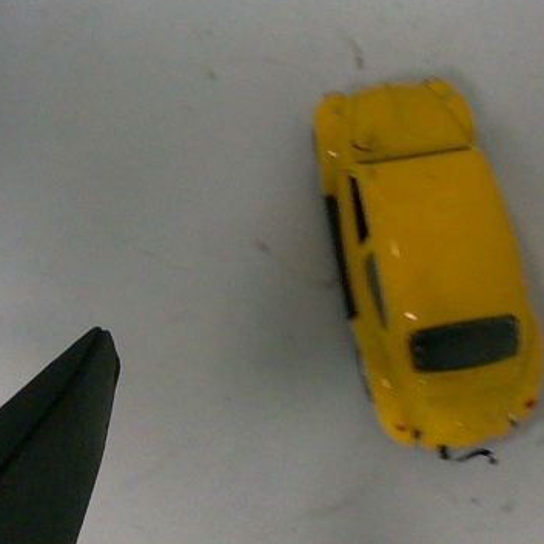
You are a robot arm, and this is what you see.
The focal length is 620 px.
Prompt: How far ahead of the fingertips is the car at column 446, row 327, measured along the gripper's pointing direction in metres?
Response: 0.030m

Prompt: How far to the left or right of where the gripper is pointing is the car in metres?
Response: 0.028m to the right

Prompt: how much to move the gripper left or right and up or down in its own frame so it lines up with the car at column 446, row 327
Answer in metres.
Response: 0.028m to the right and 0.026m down

